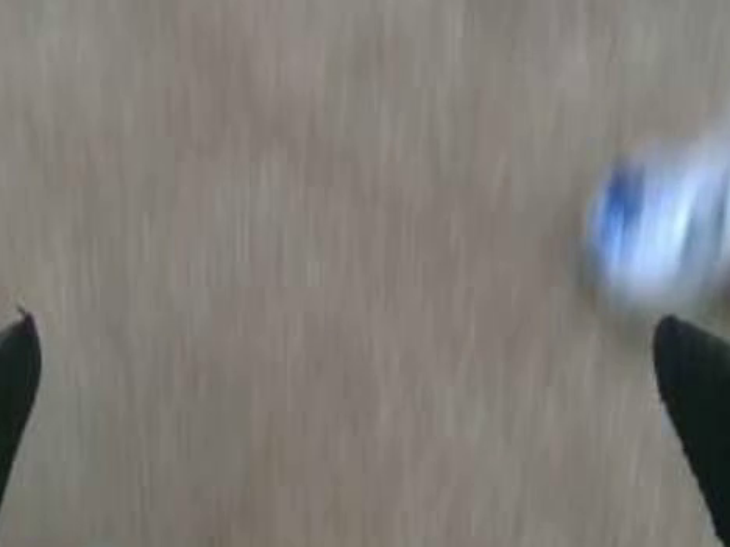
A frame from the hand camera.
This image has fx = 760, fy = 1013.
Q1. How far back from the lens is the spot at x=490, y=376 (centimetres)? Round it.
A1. Depth: 36 centimetres.

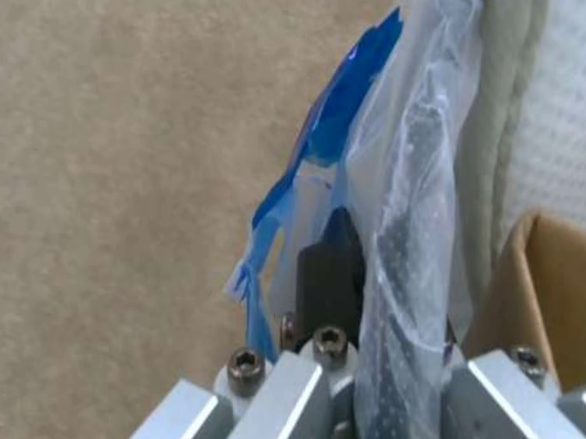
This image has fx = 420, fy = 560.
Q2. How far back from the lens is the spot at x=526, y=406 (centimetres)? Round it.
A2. Depth: 7 centimetres.

